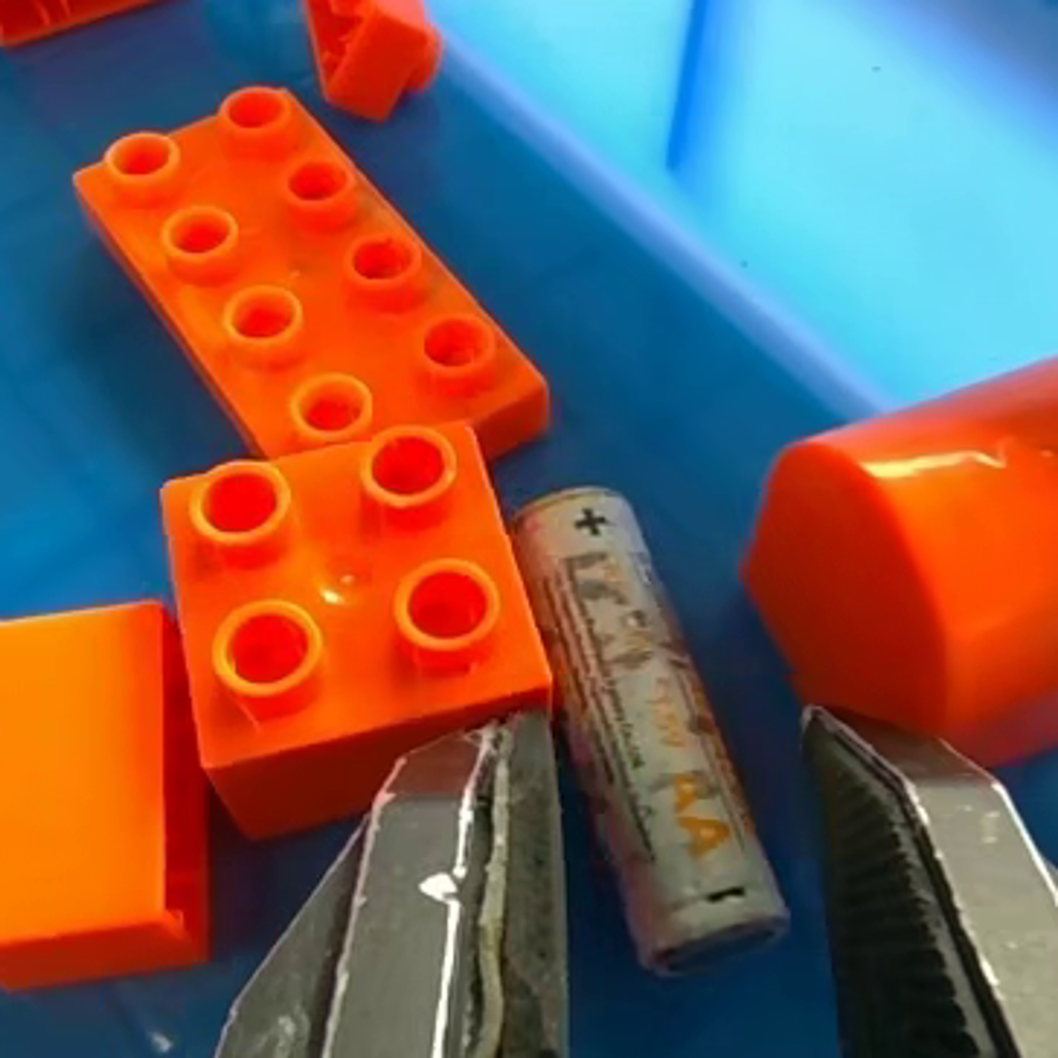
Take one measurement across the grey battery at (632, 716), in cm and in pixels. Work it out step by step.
Physical span ≈ 4.6 cm
Endpoints: (550, 494), (718, 949)
Apparent span = sqrt((718 - 550)^2 + (949 - 494)^2) = 485 px
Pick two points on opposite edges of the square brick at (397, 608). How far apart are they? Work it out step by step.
Physical span ≈ 3.0 cm
Endpoints: (186, 669), (519, 574)
Apparent span = sqrt((519 - 186)^2 + (669 - 574)^2) = 346 px
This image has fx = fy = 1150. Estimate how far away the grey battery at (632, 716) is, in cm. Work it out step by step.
Distance = focal length * physical span / apparent span = 1150 * 4.6 / 485 = 10.9 cm
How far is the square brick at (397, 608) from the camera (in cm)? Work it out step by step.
Distance = focal length * physical span / apparent span = 1150 * 3.0 / 346 = 10.0 cm
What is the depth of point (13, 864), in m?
0.09
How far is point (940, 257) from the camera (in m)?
0.12
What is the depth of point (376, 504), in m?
0.10
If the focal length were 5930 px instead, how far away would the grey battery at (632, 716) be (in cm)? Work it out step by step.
Distance = focal length * physical span / apparent span = 5930 * 4.6 / 485 = 56.2 cm
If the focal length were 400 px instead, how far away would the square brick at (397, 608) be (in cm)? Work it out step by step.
Distance = focal length * physical span / apparent span = 400 * 3.0 / 346 = 3.5 cm
